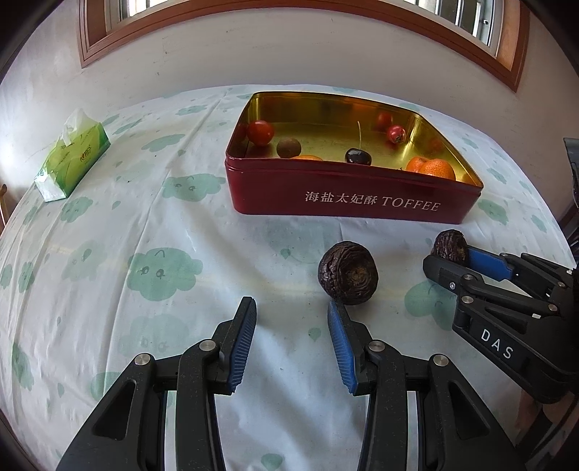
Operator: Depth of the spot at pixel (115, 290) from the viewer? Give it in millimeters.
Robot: 129 millimeters
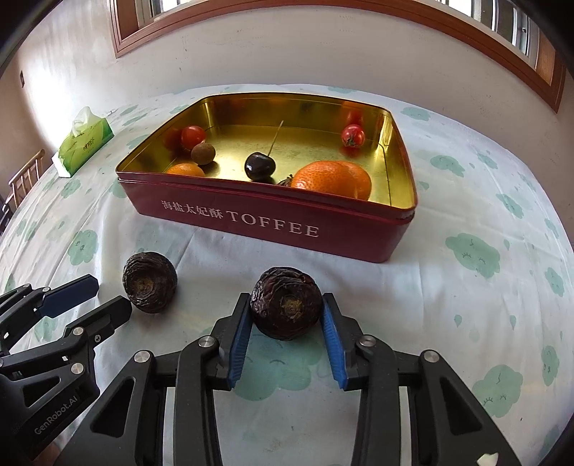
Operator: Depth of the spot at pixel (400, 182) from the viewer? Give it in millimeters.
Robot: 148 millimeters
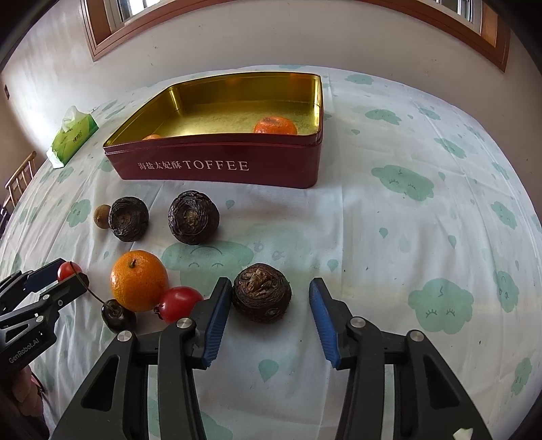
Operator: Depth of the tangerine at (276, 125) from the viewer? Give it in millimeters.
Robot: 172 millimeters
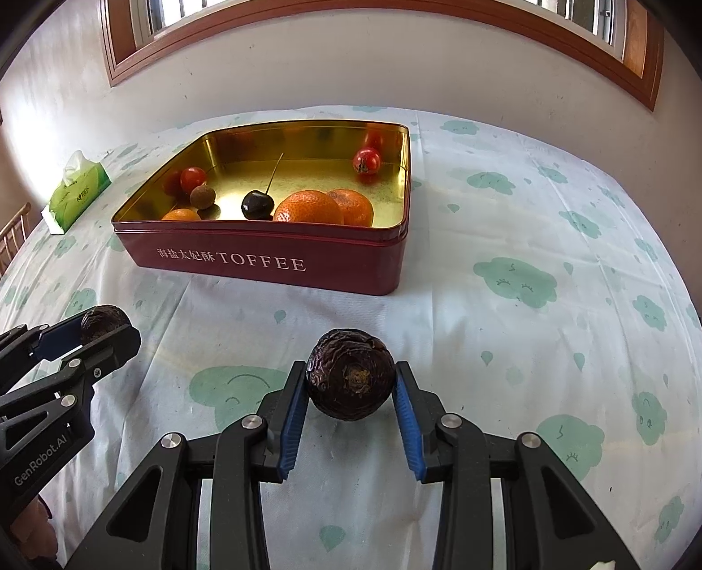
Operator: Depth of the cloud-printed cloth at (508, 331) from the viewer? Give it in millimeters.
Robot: 150 millimeters
